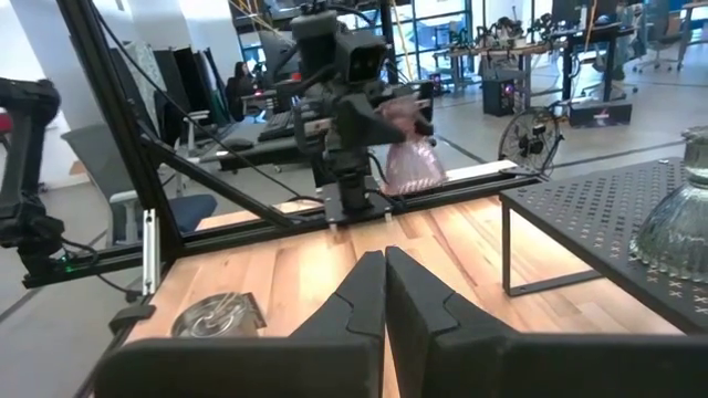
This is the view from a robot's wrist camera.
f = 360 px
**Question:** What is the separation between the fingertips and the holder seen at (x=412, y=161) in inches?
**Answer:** 10.3 inches.

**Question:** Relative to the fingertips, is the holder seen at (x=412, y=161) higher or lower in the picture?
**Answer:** Higher.

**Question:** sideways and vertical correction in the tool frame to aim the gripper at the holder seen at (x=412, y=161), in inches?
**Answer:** Right: 1.9 inches / down: 1.3 inches.

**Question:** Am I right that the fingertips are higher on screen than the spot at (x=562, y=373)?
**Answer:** Yes.

